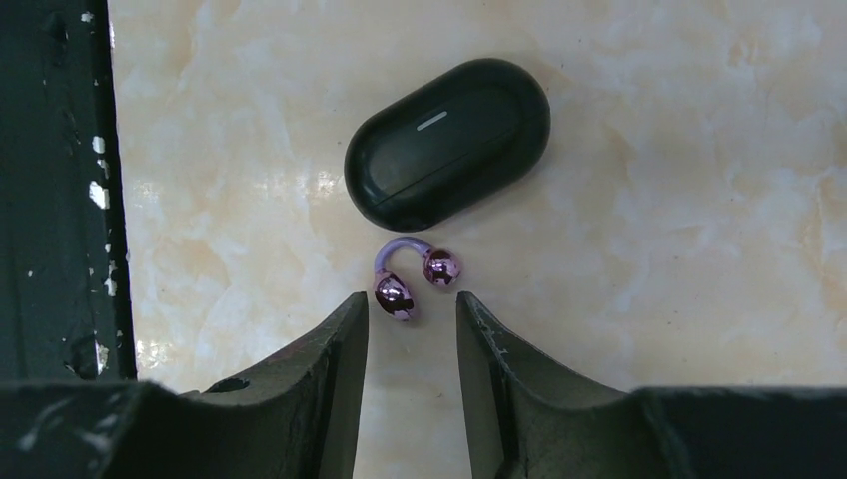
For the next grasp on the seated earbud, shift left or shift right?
right

